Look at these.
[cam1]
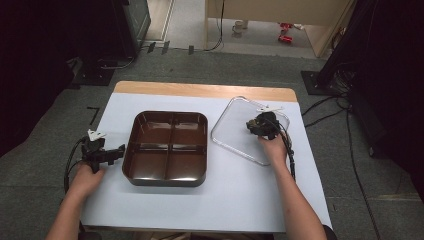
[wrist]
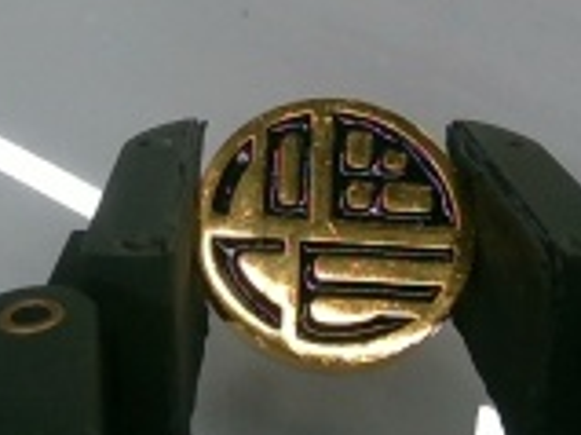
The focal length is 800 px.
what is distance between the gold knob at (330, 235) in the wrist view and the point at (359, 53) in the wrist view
6.9cm

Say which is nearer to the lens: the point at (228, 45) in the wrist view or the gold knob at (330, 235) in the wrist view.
the gold knob at (330, 235) in the wrist view

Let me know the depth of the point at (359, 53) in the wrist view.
14.9cm

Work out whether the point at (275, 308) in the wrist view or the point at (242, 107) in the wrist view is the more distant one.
the point at (242, 107) in the wrist view

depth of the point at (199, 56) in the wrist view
14.8cm

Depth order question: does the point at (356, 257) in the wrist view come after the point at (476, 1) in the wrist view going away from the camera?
no

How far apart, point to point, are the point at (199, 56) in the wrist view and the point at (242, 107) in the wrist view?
1.4cm

